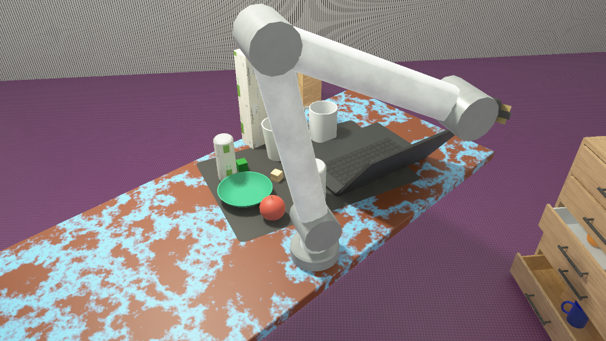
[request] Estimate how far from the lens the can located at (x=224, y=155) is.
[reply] 4.0 ft
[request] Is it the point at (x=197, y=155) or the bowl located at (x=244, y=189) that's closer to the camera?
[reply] The bowl located at (x=244, y=189)
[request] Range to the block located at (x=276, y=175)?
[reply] 4.2 ft
